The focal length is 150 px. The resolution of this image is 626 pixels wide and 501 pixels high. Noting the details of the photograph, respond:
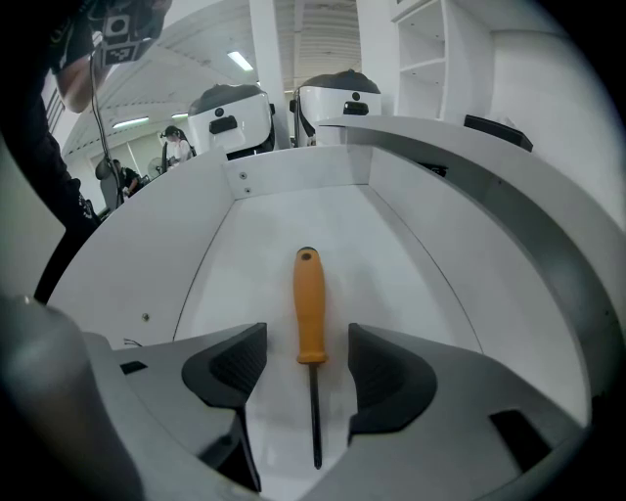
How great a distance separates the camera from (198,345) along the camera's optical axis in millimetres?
52

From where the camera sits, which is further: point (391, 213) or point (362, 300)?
point (391, 213)

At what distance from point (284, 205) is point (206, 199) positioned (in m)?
0.128

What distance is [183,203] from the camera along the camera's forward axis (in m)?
0.145

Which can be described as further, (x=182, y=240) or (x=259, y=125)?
(x=259, y=125)

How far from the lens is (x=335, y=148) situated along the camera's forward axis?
242 millimetres

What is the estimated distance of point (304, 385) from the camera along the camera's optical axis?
8.5 cm

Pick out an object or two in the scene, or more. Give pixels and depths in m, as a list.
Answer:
- orange-handled screwdriver (310, 308): 0.110 m
- open white drawer (292, 209): 0.240 m

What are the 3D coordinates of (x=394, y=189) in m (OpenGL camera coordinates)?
(0.131, 0.097, -0.205)

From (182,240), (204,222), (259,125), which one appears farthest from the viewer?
(259,125)

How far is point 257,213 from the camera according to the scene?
0.796ft

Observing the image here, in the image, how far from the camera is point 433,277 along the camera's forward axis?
0.433 feet

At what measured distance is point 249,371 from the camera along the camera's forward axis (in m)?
0.070

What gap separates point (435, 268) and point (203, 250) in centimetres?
29.6

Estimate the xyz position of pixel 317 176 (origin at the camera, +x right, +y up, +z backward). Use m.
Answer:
(0.012, 0.148, -0.275)

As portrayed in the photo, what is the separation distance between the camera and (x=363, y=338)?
7.2 centimetres

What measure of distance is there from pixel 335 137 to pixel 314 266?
30.8 cm

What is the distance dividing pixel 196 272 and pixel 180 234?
0.170 feet
